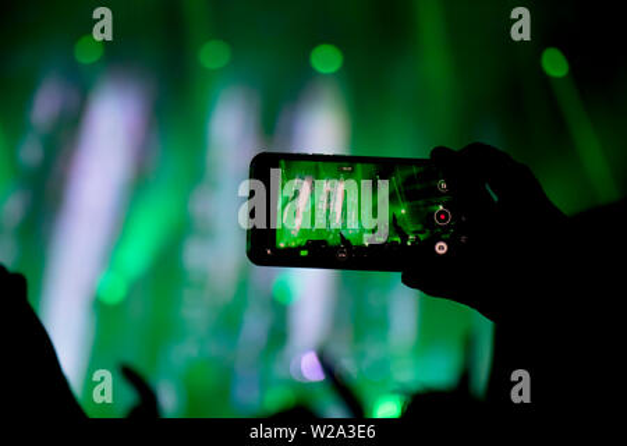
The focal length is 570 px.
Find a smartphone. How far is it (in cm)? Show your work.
Pixel: (346, 211)
Opposite edges: (243, 208), (454, 216)
Span in pixels = √((454 − 243)² + (216 − 208)²) = 211 px
Real span ≈ 13.6 cm
Distance from the camera = focal length × real span ÷ span in pixels = 570 × 13.6 ÷ 211 = 36.7 cm
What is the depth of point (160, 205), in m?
0.454
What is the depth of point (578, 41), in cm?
49.4
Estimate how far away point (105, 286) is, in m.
0.448
